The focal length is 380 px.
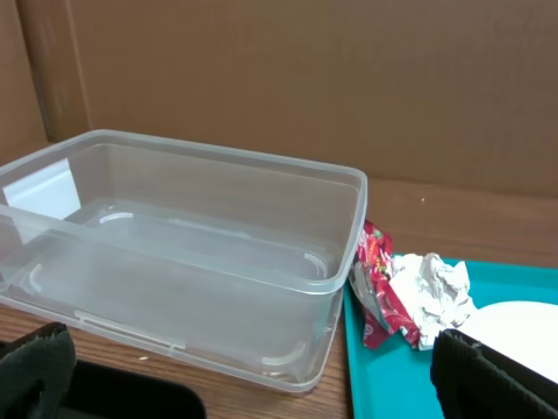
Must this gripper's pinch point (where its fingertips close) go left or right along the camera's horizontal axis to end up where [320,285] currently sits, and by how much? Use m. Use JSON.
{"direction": "right", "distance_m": 0.035}

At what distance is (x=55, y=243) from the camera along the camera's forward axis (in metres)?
0.301

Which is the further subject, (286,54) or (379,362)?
(286,54)

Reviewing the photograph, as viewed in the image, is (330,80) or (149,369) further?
(330,80)

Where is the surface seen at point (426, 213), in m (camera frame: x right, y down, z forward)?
(0.194, 0.005, 0.513)

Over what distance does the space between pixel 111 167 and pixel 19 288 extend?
0.177m

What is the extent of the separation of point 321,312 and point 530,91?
0.466m

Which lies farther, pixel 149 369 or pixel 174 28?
pixel 174 28

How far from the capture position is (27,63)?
2.086 feet

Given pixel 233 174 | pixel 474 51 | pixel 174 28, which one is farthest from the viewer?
pixel 174 28

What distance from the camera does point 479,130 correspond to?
56.5cm

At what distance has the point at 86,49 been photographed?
605mm

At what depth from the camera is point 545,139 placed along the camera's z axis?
556 mm

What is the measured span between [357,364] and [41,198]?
34.6cm

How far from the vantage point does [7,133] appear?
61.6 centimetres

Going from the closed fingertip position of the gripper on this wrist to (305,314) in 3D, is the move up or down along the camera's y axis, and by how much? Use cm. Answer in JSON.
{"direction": "down", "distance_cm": 4.2}

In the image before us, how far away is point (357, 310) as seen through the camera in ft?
1.152

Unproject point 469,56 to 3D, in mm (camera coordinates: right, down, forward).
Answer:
(255, -206, 522)

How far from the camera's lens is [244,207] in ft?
1.493

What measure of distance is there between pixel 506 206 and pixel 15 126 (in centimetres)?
79.8

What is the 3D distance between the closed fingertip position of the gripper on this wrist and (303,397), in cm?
20.4

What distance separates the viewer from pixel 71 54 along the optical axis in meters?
0.613

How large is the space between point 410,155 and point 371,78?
13.4cm

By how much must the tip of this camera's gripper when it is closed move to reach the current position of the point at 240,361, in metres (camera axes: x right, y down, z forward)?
(-0.024, 0.086, 0.201)

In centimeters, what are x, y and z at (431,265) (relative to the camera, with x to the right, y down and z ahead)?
(13.7, 5.1, 34.8)

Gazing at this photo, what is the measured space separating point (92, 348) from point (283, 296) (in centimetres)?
16.4

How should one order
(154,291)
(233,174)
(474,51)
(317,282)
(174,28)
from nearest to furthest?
(317,282)
(154,291)
(233,174)
(474,51)
(174,28)
